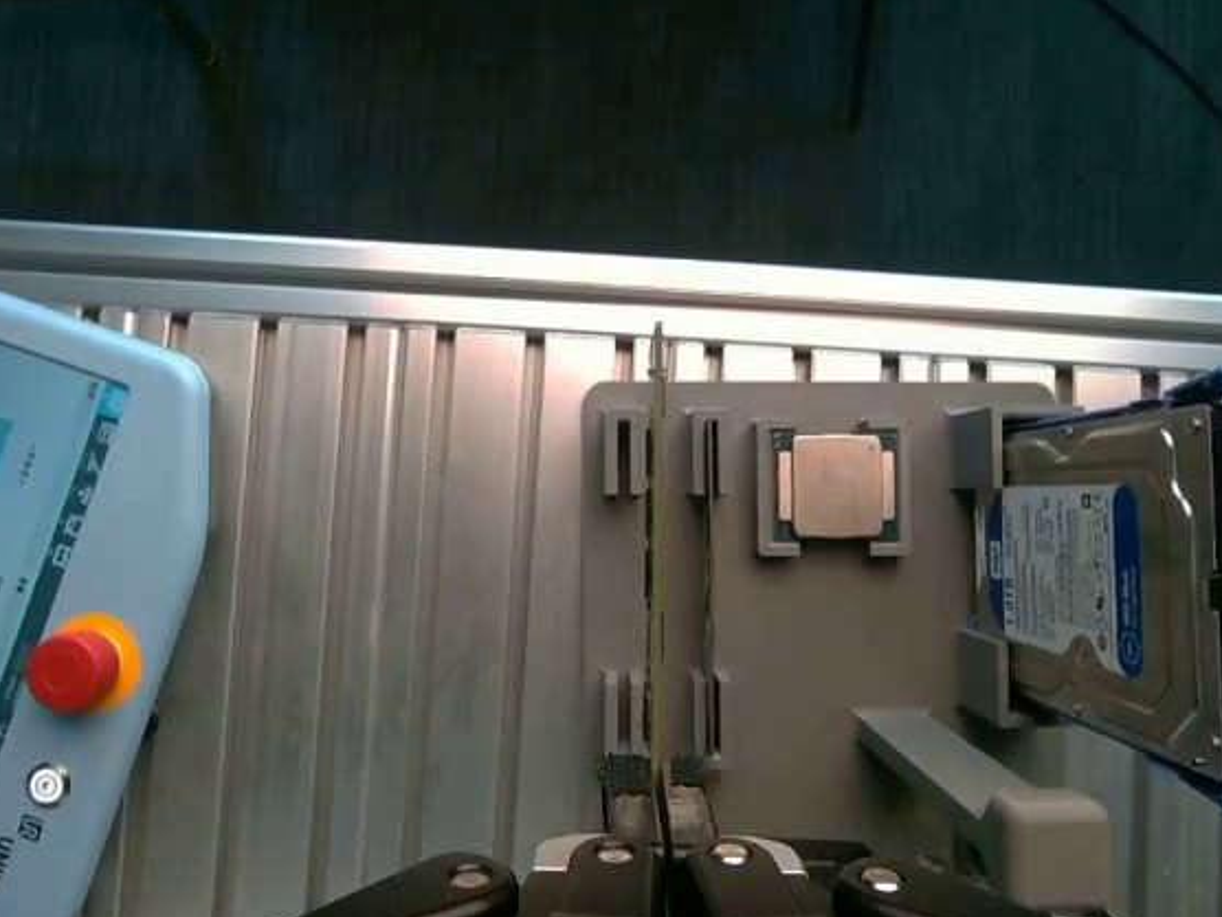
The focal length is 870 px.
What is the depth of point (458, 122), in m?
1.25
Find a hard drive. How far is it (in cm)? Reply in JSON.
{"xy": [1135, 588], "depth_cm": 25.9}
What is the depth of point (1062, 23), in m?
1.31
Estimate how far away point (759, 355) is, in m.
0.39
